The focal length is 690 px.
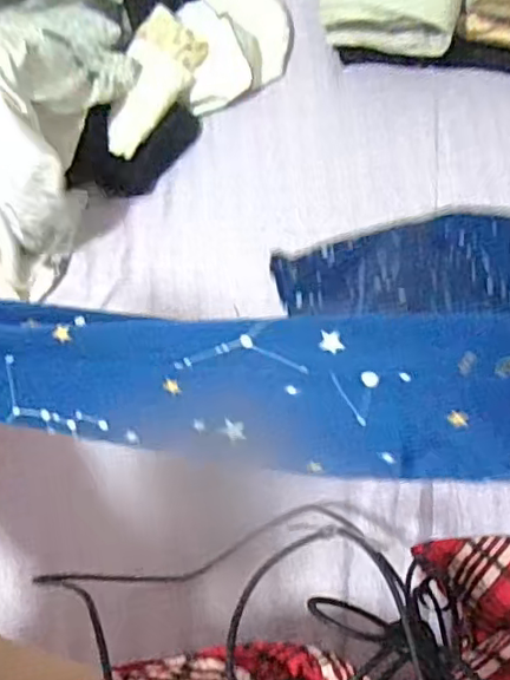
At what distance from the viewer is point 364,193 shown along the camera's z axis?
0.751 meters

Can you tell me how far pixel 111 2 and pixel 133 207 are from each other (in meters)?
0.201

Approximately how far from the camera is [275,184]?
2.500ft

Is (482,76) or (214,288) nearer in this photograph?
(214,288)

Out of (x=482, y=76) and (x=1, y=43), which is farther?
(x=482, y=76)

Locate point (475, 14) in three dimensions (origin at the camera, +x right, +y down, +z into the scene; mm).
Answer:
(237, -338, 777)

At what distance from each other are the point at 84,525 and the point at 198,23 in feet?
1.817

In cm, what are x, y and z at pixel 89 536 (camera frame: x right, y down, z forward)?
(-15.3, 18.4, 64.3)

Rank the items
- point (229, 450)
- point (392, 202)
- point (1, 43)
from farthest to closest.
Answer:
point (392, 202), point (1, 43), point (229, 450)

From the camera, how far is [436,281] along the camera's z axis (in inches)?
22.93

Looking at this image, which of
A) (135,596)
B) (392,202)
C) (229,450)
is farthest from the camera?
(392,202)

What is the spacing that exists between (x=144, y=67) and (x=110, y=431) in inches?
24.19

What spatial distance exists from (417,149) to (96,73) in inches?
13.02

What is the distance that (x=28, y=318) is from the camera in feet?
0.970

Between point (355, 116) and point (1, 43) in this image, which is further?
point (355, 116)

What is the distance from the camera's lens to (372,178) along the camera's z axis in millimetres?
758

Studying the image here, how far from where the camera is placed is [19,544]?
0.651 m

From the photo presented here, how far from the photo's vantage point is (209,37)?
0.823 metres

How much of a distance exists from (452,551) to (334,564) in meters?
0.109

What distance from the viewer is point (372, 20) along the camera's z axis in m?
0.755

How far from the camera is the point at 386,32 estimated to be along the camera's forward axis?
0.758 meters

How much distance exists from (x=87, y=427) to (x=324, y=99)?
62.5 cm

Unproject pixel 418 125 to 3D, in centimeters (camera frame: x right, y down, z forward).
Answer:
(18.1, -22.7, 78.5)
